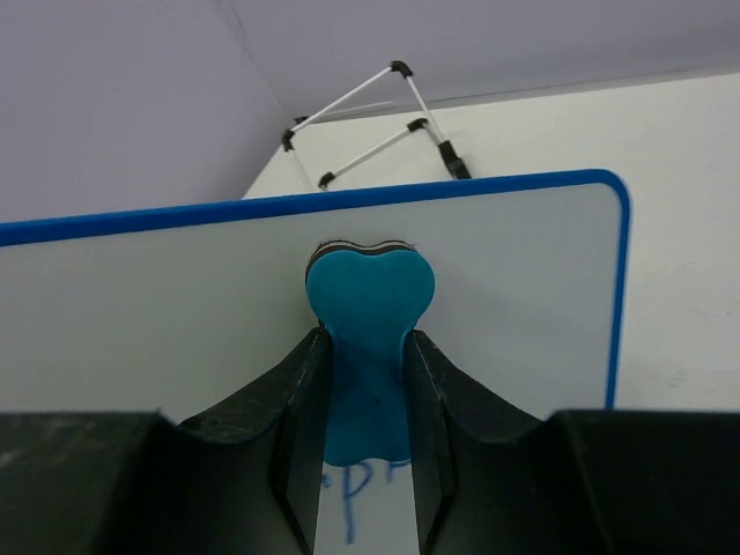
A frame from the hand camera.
nearer the camera, point (221, 359) or the small blue-green eraser at (370, 295) ... the small blue-green eraser at (370, 295)
the whiteboard at (174, 301) distance from lens ... 14.5cm
camera-to-point (569, 214) distance ... 15.4cm
point (121, 392) range from camera ... 15.1cm
